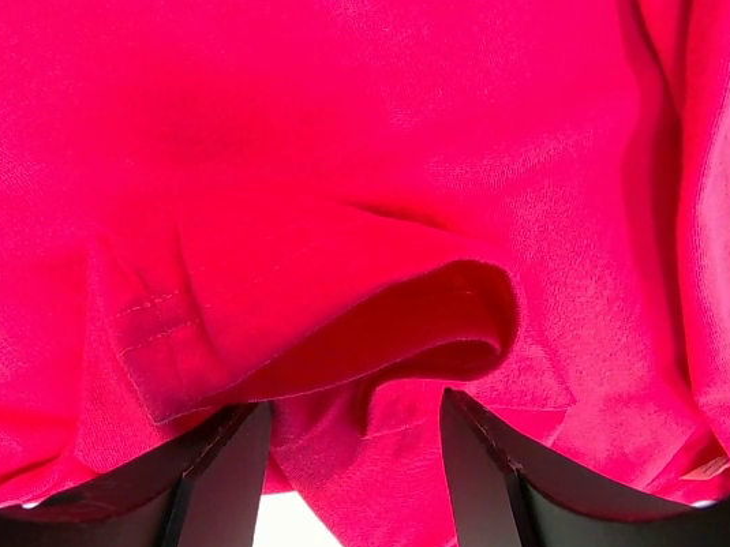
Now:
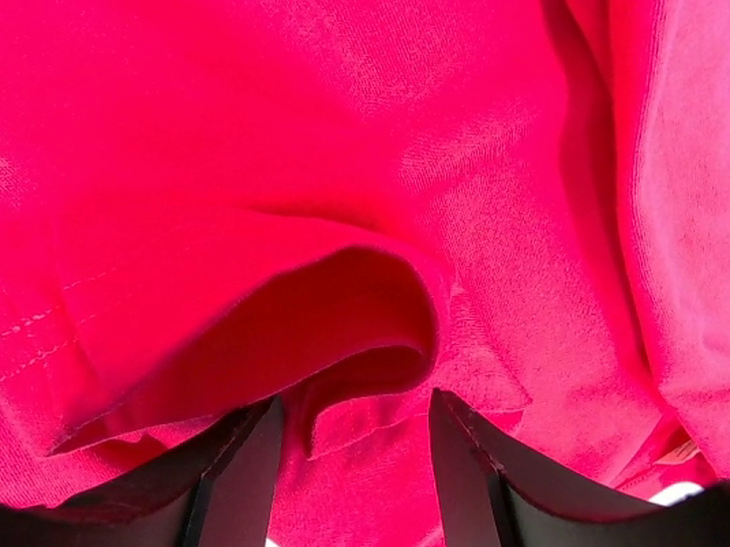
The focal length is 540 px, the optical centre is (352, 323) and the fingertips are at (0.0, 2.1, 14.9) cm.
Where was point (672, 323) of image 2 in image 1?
[719, 333]
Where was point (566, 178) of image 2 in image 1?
[628, 187]
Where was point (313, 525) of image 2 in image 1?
[358, 507]
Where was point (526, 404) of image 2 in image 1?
[570, 404]
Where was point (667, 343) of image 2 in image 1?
[712, 352]
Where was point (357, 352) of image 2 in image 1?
[439, 343]
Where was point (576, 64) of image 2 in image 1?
[649, 80]
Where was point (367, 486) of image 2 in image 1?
[413, 474]
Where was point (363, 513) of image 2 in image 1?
[406, 500]
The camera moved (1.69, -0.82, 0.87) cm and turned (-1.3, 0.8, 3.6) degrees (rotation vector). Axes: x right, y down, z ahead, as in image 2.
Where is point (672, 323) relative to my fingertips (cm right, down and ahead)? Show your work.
Same point in image 1: (719, 333)
Lens distortion: small
Without the rotation = (719, 333) rotated by (1.3, -0.8, -3.6) degrees = (708, 298)
Shift in x = 708 − 672 = 36 px
Pixels from centre = 708 − 352 = 356 px
Depth = (focal length × move right − pixels from centre × move ahead) / shift = (540 × 1.69 − 356 × 0.87) / 36 = (912.6 − 309.72) / 36 = 602.88 / 36 = 16.7 cm
Right of the camera = (x − centre x) × depth / focal length = (672 − 352) × 16.7 / 540 = 9.9 cm
Down from the camera = (y − centre y) × depth / focal length = (323 − 323) × 16.7 / 540 = 0.0 cm
From the fingertips = (right, down, depth) − fingertips = (9.9, 0.0, 16.7) − (0.0, 2.1, 14.9) = (9.9, -2.1, 1.8) cm
Would the fingertips close on that exact spot? no
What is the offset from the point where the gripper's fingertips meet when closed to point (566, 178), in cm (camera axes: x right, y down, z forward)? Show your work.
Same point in image 1: (628, 187)
Lens distortion: small
Without the rotation = (628, 187) rotated by (1.3, -0.8, -3.6) degrees = (611, 158)
Shift in x = 611 − 566 = 45 px
Pixels from centre = 611 − 352 = 259 px
Depth = (focal length × move right − pixels from centre × move ahead) / shift = (540 × 1.69 − 259 × 0.87) / 45 = (912.6 − 225.33) / 45 = 687.27 / 45 = 15.3 cm
Right of the camera = (x − centre x) × depth / focal length = (566 − 352) × 15.3 / 540 = 6.1 cm
Down from the camera = (y − centre y) × depth / focal length = (178 − 323) × 15.3 / 540 = -4.1 cm
From the fingertips = (right, down, depth) − fingertips = (6.1, -4.1, 15.3) − (0.0, 2.1, 14.9) = (6.1, -6.2, 0.4) cm
Would the fingertips close on that exact spot? no
